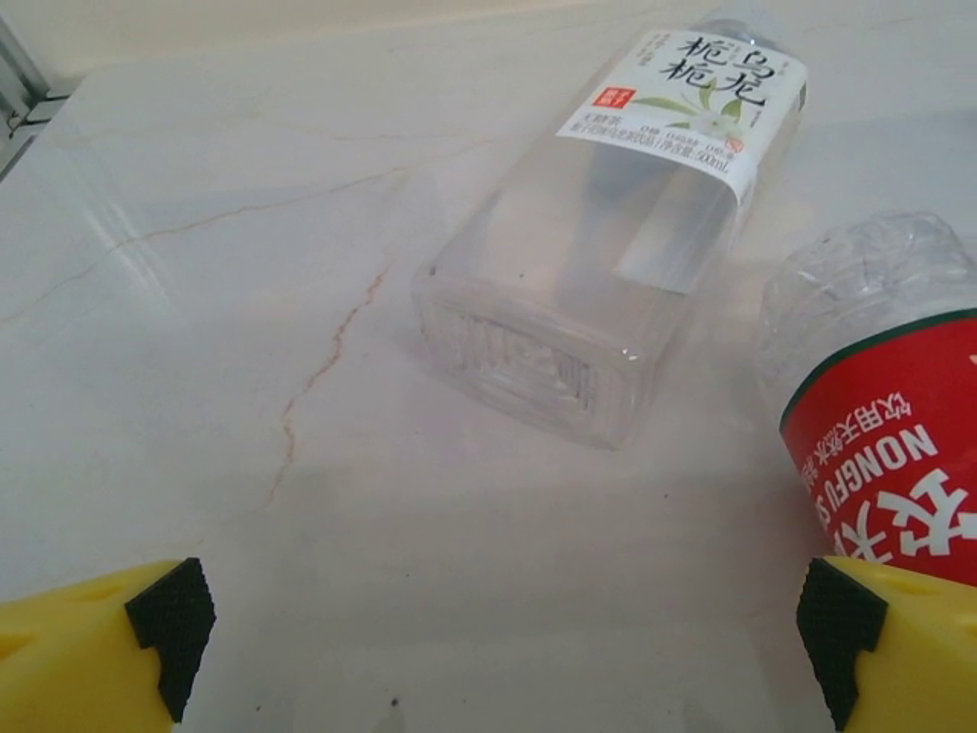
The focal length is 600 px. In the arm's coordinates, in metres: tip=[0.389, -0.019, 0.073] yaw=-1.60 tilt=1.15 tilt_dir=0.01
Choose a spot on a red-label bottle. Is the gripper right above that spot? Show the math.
Red-label bottle: pixel (893, 413)
Where the gripper would land: (522, 678)
Gap right in the image ≈ 0.073 m
Gap up in the image ≈ 0.031 m
Image right, in the arm's axes = (cos(yaw), sin(yaw)) = (cos(-1.60), sin(-1.60)) = (-0.029, -1.000)
Image up, in the arm's axes = (-sin(yaw), cos(yaw)) = (1.000, -0.029)
Move = gap right × image right + gap up × image up = 0.073 × (-0.029, -1.000) + 0.031 × (1.000, -0.029) = (0.029, -0.074) m
Target = tip + move = (0.389, -0.019) + (0.029, -0.074) = (0.418, -0.093) m
Distance to move = √(0.029² + (-0.074)²) = 0.079 m
Lined up (within 0.02 m)? 0.079 ≥ 0.02, so no
